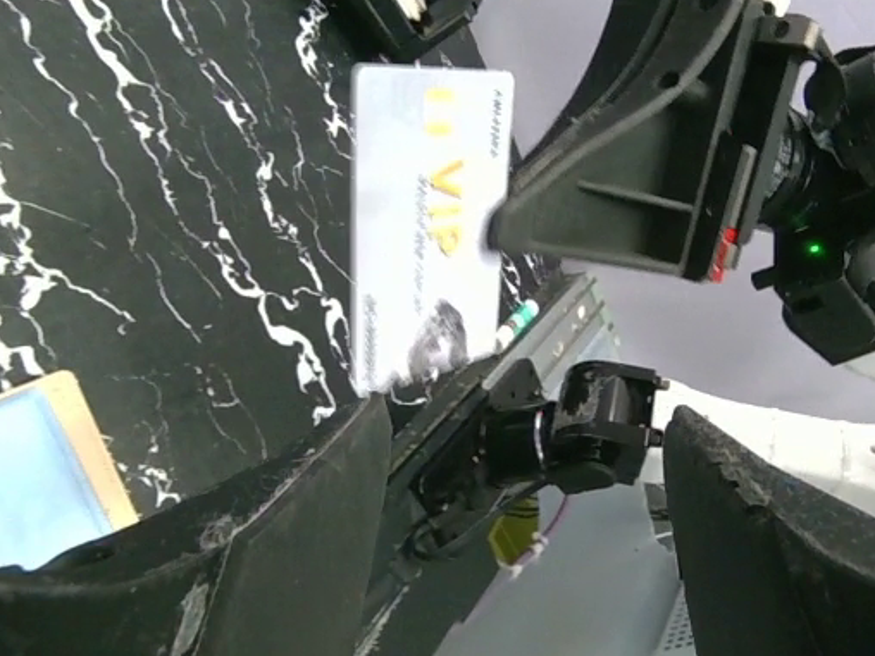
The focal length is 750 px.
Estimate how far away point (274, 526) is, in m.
0.085
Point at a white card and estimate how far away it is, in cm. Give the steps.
Pixel: (434, 112)
Endpoints: (432, 68), (432, 376)
Size in pixels = 376 − 68 = 308 px
True size ≈ 8.5 cm
Depth = focal length × true size / size in pixels = 750 × 8.5 / 308 = 20.7 cm
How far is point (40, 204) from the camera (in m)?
0.344
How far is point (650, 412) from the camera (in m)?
0.537
